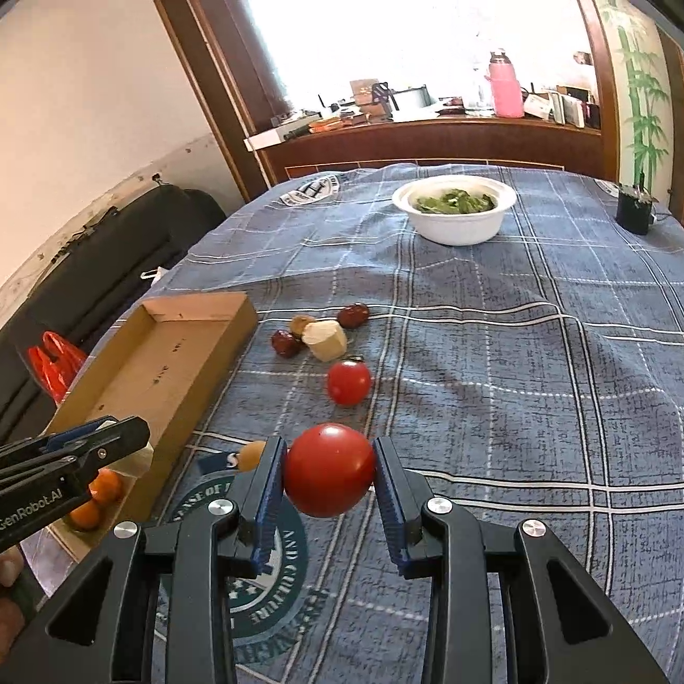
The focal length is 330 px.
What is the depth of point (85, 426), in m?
0.159
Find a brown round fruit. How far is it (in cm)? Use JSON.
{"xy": [351, 317], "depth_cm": 28.8}
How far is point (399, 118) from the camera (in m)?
0.689
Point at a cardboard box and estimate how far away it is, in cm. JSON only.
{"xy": [161, 366], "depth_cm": 34.4}
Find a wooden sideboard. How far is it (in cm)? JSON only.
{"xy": [533, 143], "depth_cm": 51.2}
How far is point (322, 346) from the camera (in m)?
0.266
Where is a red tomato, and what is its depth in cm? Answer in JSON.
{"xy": [328, 466], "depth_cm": 10.1}
